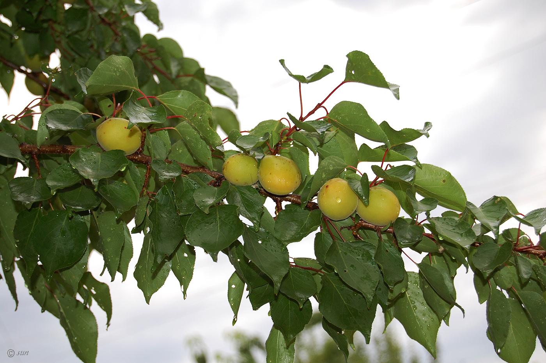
the unripe green apricot at (118, 136)_width: 1.5 inches
length of the green leaf at (416, 315): 3.0 inches
real distance the green leaf at (416, 315) to the unripe green apricot at (118, 136): 11.7 inches
